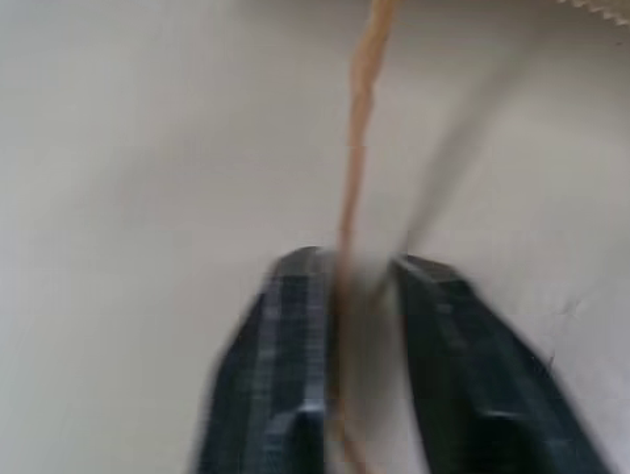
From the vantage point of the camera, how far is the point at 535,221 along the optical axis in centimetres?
10.6

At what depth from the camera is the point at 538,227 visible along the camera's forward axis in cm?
10.6

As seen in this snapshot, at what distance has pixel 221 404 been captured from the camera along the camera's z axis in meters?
0.06

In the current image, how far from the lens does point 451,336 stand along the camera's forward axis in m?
0.07

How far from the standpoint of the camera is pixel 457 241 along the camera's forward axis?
0.11 metres

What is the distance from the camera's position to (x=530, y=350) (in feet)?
0.23

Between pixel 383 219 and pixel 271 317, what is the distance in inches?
1.72

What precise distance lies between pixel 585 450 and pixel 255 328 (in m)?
0.04

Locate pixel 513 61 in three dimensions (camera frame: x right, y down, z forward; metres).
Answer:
(0.044, -0.039, 0.114)

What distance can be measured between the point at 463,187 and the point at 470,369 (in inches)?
2.01

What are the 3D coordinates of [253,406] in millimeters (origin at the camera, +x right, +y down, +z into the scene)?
(-7, 20, 62)

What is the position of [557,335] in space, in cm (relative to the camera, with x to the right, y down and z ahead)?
(4.6, 1.9, 10.0)

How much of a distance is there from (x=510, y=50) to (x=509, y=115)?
0.052 ft

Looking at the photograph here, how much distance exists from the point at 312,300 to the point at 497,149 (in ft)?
0.20

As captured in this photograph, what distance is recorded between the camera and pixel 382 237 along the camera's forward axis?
108 millimetres

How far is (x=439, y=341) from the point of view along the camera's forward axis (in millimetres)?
74

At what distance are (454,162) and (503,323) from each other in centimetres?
4.6

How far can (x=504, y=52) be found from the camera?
11.5cm
